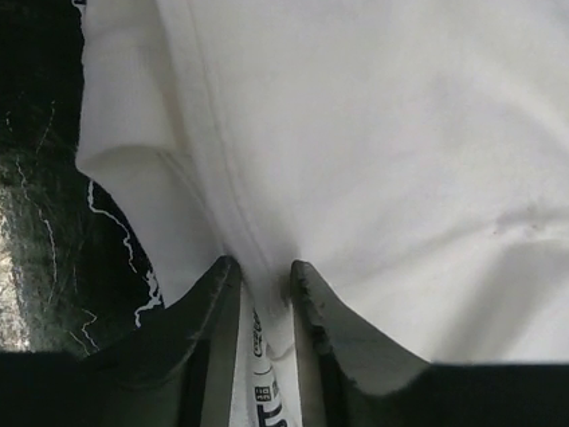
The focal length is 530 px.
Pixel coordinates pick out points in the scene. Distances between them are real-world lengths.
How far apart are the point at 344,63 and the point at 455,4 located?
0.113 ft

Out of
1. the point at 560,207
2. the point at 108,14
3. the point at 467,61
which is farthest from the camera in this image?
the point at 560,207

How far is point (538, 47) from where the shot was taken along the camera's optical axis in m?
0.150

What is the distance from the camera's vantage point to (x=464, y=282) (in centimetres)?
17.2

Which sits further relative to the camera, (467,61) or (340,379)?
(467,61)

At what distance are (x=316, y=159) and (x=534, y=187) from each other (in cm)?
7.5

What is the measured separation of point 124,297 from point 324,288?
0.063m

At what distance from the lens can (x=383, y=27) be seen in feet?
0.444

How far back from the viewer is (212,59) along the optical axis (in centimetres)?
12.3

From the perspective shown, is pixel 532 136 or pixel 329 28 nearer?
pixel 329 28

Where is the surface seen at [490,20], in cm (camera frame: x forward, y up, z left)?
(14.3, 5.3, -5.6)

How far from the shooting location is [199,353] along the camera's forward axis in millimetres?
79

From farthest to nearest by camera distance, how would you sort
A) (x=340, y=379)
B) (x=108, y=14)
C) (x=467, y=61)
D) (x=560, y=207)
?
(x=560, y=207), (x=467, y=61), (x=108, y=14), (x=340, y=379)

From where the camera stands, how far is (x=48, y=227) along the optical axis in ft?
0.444

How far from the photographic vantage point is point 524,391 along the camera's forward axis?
0.110 ft

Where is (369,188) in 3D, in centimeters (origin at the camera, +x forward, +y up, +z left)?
(15.2, 0.7, -2.4)

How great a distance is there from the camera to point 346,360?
7.7 cm

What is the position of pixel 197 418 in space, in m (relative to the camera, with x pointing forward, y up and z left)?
(0.071, -0.028, 0.012)

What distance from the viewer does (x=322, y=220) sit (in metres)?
0.149

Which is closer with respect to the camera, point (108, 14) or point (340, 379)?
point (340, 379)

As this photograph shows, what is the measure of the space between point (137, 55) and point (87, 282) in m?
0.063

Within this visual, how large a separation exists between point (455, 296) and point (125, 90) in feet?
0.393
